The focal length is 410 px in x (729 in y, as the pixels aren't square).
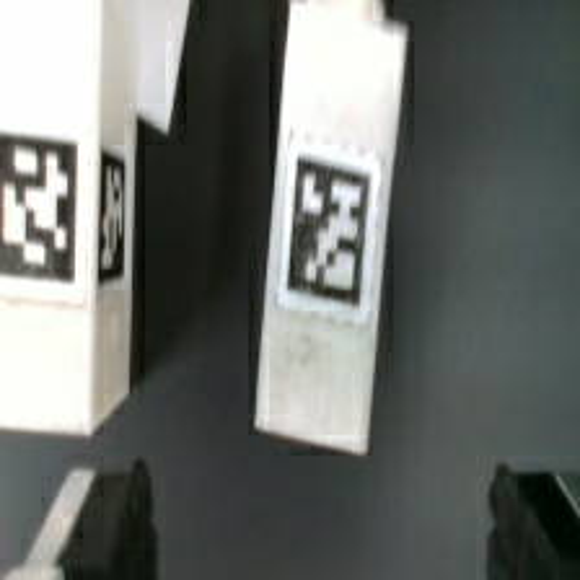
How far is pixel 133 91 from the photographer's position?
12.5 cm

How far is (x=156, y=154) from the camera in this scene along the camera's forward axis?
131 mm

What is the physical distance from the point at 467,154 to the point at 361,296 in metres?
0.058

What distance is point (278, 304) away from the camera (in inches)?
4.26

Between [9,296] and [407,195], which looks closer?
[9,296]

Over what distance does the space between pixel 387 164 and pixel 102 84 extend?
0.073 m

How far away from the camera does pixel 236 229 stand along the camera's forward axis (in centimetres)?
13.4

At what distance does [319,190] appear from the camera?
0.107 metres

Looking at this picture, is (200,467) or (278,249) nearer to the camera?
(278,249)

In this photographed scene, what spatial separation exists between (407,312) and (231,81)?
73mm

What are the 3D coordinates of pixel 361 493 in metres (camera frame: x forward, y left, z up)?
(0.142, -0.023, -0.041)

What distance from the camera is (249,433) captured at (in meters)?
0.138

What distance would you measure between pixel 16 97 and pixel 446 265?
129 mm

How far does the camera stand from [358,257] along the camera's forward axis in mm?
109

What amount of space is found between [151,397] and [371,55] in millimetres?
91

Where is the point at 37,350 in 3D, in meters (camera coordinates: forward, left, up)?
(0.102, 0.064, -0.009)

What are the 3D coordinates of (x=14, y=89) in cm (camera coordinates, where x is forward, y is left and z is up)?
(9.9, 6.8, 2.7)

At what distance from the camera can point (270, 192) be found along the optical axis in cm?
13.4

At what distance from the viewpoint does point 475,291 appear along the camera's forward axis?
14.2cm

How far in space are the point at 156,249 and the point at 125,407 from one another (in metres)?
0.031

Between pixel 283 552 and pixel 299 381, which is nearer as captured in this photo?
pixel 299 381
